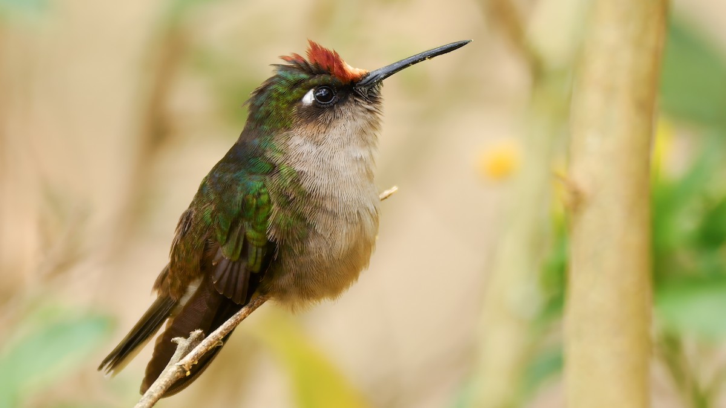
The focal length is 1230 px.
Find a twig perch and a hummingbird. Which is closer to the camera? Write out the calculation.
Twig perch: pixel (207, 345), depth: about 19.2 cm
Hummingbird: pixel (275, 208), depth: about 22.8 cm
Depths: 19.2 < 22.8
Closer to the camera: twig perch
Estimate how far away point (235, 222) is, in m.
0.225
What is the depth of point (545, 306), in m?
0.290
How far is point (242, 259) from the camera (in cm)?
22.1
